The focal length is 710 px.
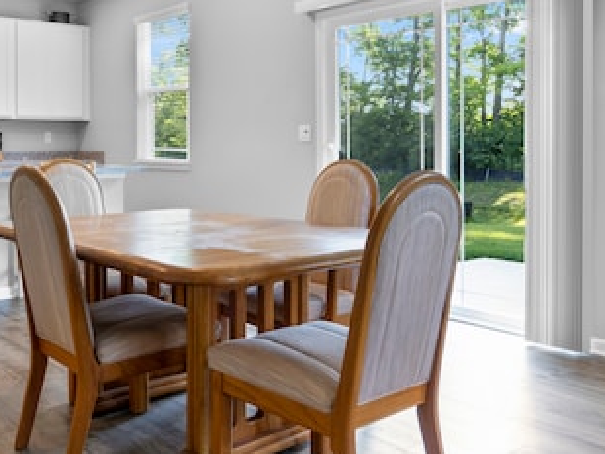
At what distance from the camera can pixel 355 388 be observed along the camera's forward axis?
1.66 m

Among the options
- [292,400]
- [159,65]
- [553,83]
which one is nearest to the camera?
[292,400]

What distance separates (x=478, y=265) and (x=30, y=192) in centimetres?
293

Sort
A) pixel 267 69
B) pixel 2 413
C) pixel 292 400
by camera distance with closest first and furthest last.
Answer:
pixel 292 400 → pixel 2 413 → pixel 267 69

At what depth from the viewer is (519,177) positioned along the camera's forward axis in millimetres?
3957

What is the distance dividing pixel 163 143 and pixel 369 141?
7.50ft

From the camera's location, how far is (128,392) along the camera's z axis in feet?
8.78

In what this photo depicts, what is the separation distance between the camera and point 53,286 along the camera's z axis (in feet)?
6.40

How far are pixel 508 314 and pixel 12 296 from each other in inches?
118

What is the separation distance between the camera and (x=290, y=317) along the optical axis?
243 cm

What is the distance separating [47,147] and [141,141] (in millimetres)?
1330

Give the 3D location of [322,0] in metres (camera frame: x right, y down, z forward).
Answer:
(0.11, -1.45, 4.54)

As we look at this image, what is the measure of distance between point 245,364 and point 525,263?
2300 millimetres

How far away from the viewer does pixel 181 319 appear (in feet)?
7.13

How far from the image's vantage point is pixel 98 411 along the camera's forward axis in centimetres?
259

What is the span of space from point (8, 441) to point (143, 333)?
2.28 ft

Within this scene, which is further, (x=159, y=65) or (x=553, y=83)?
(x=159, y=65)

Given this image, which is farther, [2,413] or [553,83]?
[553,83]

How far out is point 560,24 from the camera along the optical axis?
357 cm

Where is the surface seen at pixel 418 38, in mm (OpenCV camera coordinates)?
(661, -1114, 4268)

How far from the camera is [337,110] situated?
15.4ft

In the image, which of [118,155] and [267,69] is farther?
[118,155]

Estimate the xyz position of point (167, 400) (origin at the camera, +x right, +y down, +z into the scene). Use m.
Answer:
(-0.54, 0.68, 2.79)
